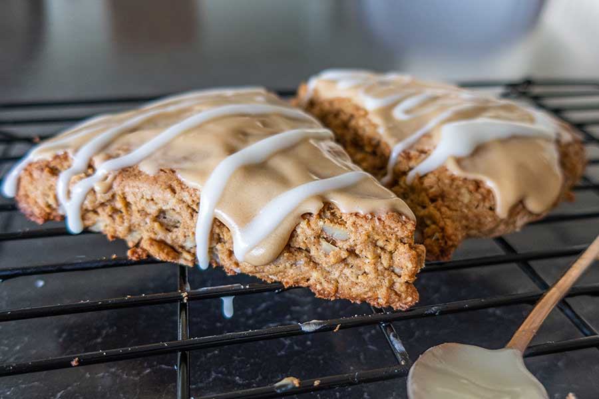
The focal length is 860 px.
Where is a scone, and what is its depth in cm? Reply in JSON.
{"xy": [229, 193], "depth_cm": 20.5}
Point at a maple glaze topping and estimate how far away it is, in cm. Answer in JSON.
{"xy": [222, 163], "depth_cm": 20.9}
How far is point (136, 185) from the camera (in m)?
0.215
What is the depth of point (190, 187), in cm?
21.0
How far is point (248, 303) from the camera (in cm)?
22.5
